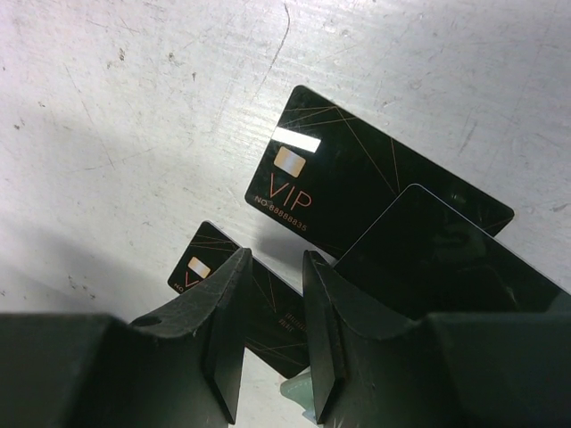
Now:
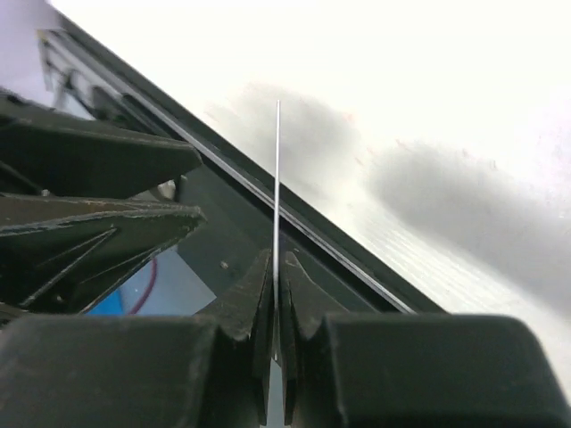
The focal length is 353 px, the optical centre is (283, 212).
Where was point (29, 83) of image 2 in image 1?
out of view
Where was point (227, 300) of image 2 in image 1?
on the gripper
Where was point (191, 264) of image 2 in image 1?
out of view
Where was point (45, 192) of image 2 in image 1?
out of view
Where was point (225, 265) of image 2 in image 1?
out of view
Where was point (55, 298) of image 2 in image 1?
out of view
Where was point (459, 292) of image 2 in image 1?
out of view
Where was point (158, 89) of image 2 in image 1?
out of view
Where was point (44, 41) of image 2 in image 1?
out of view
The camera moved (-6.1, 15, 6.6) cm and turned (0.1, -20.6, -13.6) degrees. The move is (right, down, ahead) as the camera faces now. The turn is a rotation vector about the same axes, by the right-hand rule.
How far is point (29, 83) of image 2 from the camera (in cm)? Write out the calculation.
In image 1: out of view, so can't triangulate
Estimated depth ~ 54.6 cm
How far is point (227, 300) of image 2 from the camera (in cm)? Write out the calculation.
In image 1: it moves with the camera, so can't triangulate
Estimated depth ~ 8.9 cm
